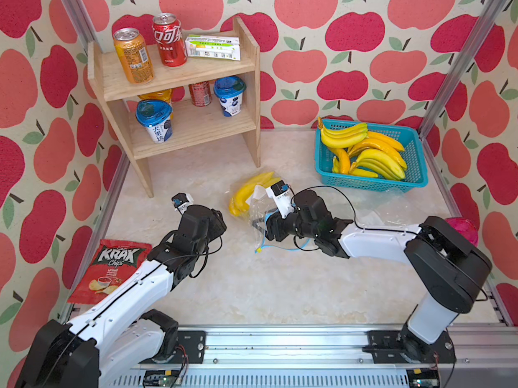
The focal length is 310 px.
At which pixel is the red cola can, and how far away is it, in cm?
(167, 29), 70.2 cm
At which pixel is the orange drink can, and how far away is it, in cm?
(129, 44), 65.4 cm
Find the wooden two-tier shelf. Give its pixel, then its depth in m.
(192, 126), 0.955 m
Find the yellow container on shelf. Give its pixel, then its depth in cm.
(164, 95), 89.3 cm
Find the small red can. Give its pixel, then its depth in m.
(201, 92), 0.954 m
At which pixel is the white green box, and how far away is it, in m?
(226, 47), 0.775 m
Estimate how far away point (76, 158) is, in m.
0.896
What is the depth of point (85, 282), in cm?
81.5
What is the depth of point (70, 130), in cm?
88.5
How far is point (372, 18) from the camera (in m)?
0.942
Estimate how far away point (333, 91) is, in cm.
114.7
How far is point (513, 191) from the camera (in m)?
0.808
